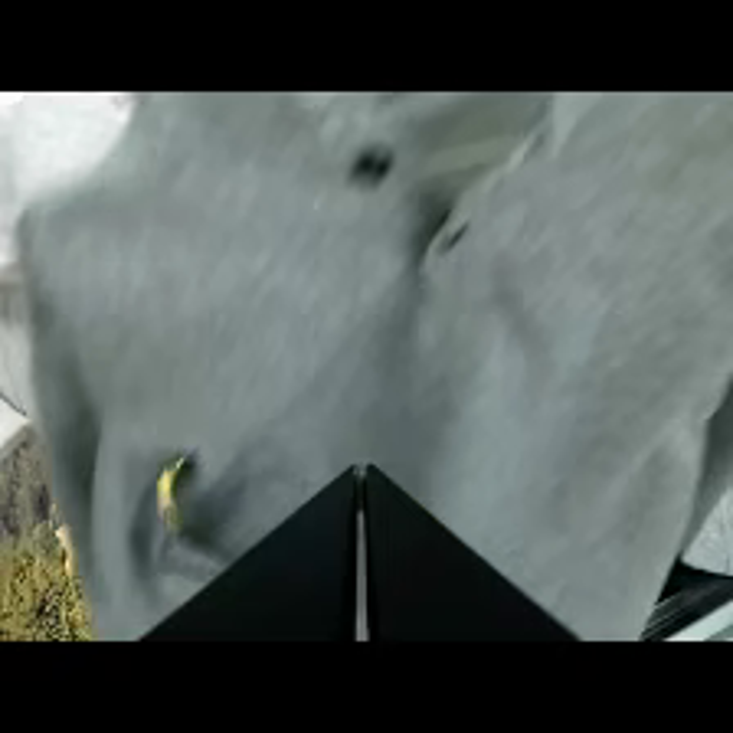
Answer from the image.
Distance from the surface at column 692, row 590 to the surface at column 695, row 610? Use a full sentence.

The 3D distance between the surface at column 695, row 610 and the surface at column 692, row 590 comes to 0.016 m.

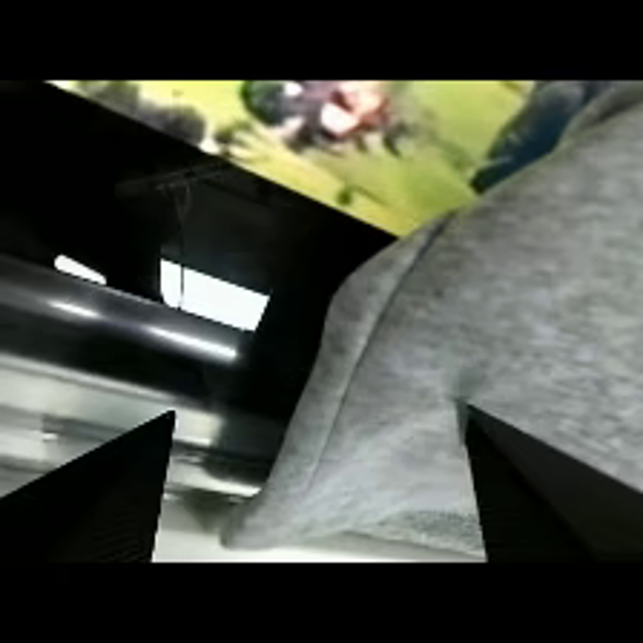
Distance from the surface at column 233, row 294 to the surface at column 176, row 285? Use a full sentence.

The 3D distance between the surface at column 176, row 285 and the surface at column 233, row 294 comes to 0.014 m.

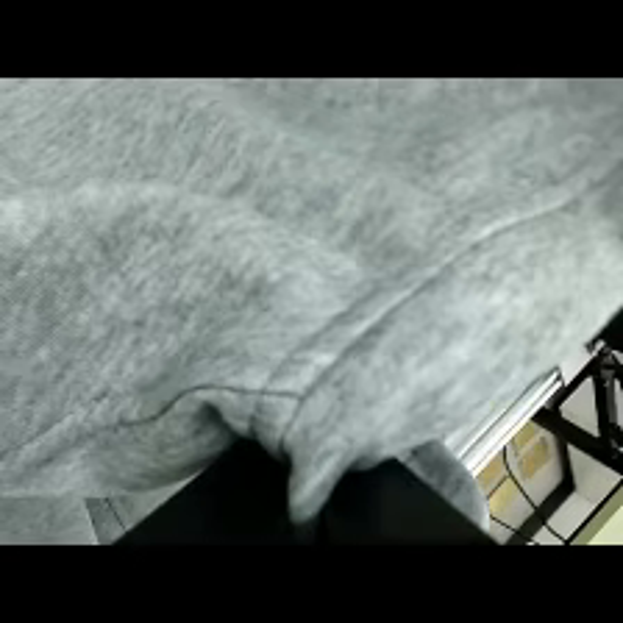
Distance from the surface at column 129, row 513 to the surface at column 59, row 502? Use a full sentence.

The 3D distance between the surface at column 59, row 502 and the surface at column 129, row 513 comes to 0.048 m.

